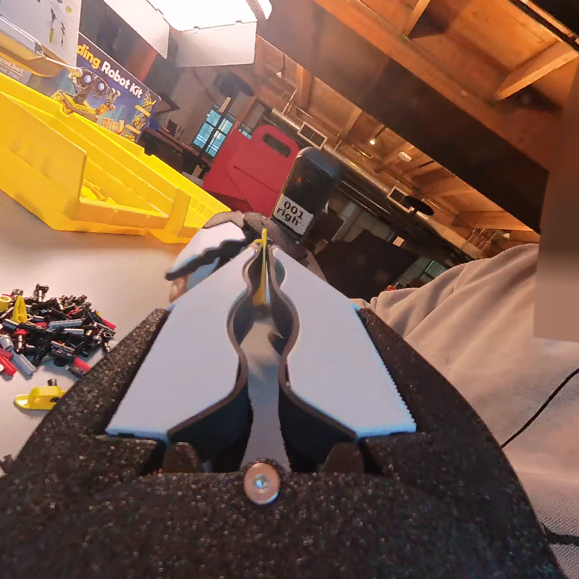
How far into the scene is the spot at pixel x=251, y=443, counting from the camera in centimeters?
Approx. 26.5 centimeters
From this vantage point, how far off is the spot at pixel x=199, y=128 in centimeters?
Approx. 478.6 centimeters
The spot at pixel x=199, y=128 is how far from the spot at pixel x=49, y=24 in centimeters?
Approx. 514.4 centimeters
